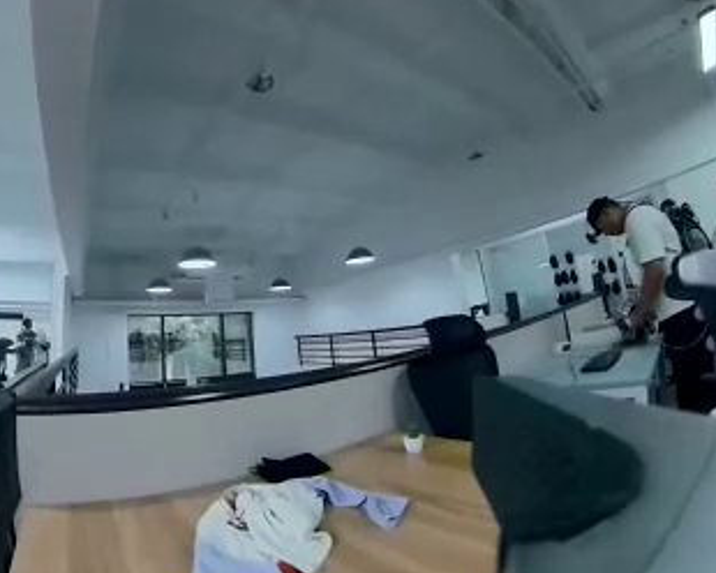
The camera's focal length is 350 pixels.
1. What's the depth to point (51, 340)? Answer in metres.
3.746 metres
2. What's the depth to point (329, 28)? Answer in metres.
2.572 metres
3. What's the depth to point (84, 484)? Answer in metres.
0.663 metres
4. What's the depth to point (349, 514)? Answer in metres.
0.750 metres
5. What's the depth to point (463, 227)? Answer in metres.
6.089 metres
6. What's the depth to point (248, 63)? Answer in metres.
2.737 metres
